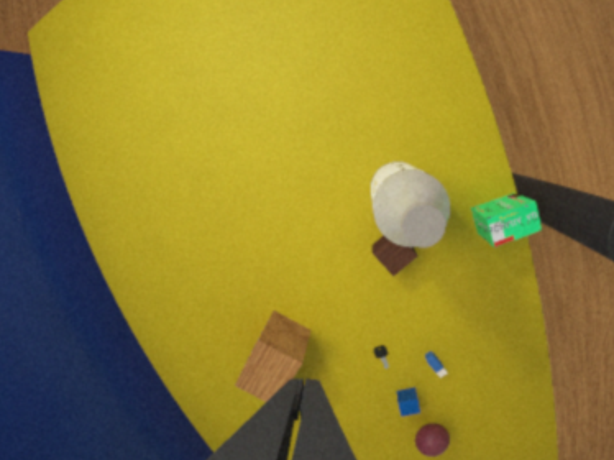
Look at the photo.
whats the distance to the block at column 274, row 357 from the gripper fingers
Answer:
31.6 cm.
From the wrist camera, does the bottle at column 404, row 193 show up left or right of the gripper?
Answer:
That's right.
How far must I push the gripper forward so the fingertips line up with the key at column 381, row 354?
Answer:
34.7 cm along the approach axis.
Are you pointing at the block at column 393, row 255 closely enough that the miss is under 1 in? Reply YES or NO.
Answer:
NO
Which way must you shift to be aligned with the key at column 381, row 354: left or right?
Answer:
It's right for the key at column 381, row 354.
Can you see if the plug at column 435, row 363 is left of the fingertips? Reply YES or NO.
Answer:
NO
